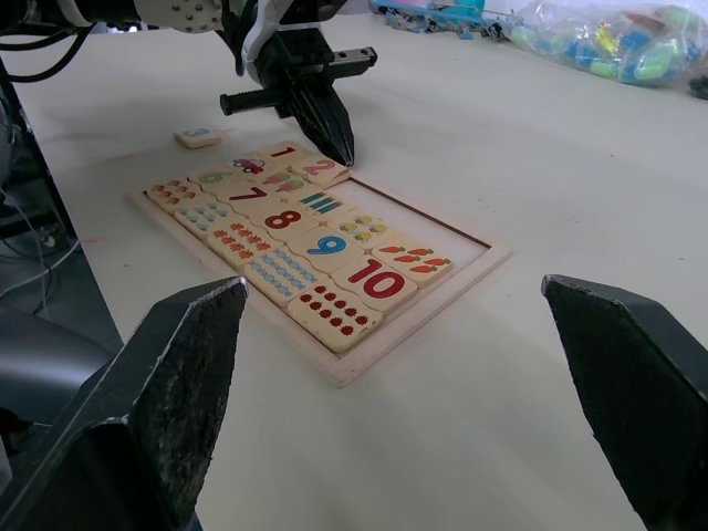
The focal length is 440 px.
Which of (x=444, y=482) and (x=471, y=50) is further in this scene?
(x=471, y=50)

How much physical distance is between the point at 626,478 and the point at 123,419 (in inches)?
3.13

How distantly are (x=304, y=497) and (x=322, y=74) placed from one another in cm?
28.6

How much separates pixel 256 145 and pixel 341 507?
286mm

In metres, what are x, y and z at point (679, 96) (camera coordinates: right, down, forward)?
(0.391, -0.192, 0.507)

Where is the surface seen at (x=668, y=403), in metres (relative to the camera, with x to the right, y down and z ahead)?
(0.047, 0.021, 0.063)

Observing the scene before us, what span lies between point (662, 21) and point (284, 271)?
0.601 m

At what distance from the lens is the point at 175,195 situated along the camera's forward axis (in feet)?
0.915

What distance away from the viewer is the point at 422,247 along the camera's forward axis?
0.783 ft

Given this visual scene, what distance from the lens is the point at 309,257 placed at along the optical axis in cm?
22.8

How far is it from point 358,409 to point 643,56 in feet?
1.932

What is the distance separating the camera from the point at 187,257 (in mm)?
234

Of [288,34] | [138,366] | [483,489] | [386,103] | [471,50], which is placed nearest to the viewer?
[138,366]

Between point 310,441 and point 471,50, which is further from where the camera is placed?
point 471,50

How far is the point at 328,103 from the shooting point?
12.63 inches

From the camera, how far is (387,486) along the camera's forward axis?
140mm

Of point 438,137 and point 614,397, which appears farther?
point 438,137

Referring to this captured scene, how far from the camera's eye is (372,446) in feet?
0.498

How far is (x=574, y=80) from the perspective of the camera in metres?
0.549

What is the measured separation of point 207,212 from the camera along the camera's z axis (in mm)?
261

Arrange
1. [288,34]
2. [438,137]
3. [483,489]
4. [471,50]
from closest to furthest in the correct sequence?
1. [483,489]
2. [288,34]
3. [438,137]
4. [471,50]

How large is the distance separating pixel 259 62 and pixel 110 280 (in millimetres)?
198

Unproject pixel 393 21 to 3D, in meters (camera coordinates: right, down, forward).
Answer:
(0.081, -0.455, 0.828)
